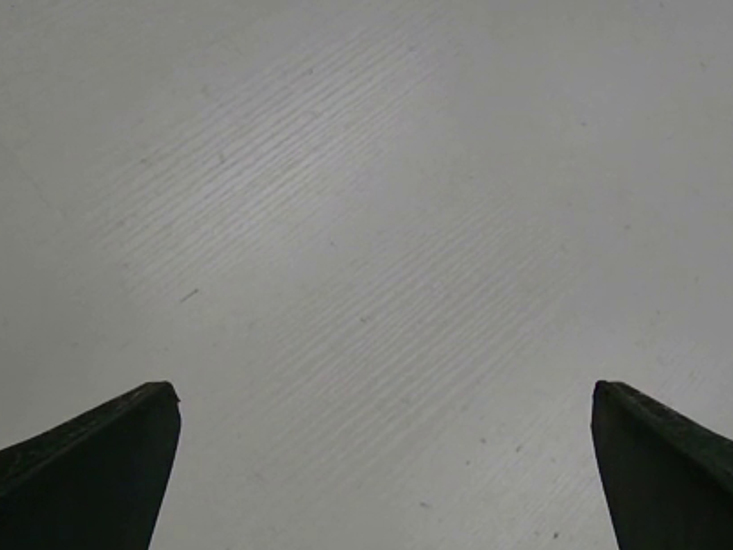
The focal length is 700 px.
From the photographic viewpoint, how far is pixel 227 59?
0.350 metres

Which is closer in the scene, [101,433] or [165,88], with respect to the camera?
[101,433]

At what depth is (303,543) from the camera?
0.313 meters

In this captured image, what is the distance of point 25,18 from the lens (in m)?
0.329

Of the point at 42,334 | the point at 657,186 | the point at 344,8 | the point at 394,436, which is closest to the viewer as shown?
the point at 42,334

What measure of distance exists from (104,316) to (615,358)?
26.0 centimetres

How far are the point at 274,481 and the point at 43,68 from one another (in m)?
0.213

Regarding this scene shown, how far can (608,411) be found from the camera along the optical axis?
135mm

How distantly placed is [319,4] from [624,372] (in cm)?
25.3

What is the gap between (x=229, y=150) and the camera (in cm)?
34.1

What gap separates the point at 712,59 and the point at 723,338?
17.5 cm

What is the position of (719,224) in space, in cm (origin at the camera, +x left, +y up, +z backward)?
(-21.2, 3.1, -40.9)

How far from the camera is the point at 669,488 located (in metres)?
0.102

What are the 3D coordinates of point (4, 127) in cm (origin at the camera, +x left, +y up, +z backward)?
(15.7, 6.4, -31.7)

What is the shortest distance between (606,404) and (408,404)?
0.207 meters

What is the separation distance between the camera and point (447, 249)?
0.360 meters

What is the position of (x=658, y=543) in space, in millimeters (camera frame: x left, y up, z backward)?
(-47, -43, -106)

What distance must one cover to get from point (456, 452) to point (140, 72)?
23.6 cm

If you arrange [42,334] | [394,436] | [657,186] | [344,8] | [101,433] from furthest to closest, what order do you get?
1. [657,186]
2. [344,8]
3. [394,436]
4. [42,334]
5. [101,433]

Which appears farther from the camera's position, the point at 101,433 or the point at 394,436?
the point at 394,436

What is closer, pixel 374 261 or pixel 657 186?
pixel 374 261

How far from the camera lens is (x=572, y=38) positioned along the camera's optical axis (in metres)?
0.406

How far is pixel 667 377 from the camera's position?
14.94 inches
